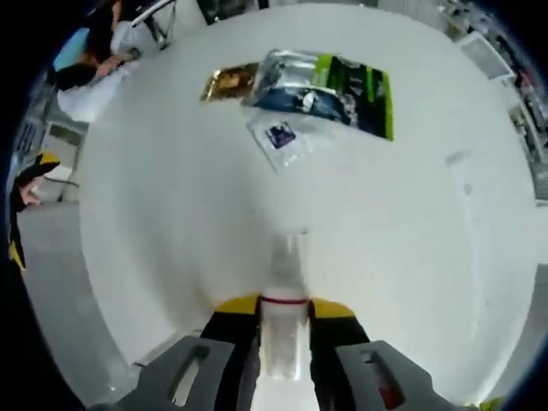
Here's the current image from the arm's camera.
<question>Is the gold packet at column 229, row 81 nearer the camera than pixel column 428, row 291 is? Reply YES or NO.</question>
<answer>NO.</answer>
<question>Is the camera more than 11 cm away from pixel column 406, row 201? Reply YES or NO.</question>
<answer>YES.</answer>
